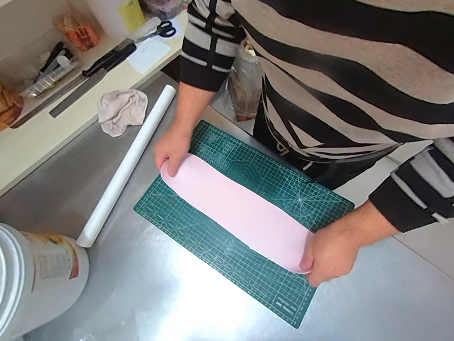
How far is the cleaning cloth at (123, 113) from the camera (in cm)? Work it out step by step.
Opposite edges: (97, 110), (146, 110)
Real size ≈ 13.8 cm
Size in the image = 146 - 97 = 49 px
Focal length ≈ 200 px
Depth = focal length * real size / size in the image = 200 * 13.8 / 49 = 56.3 cm
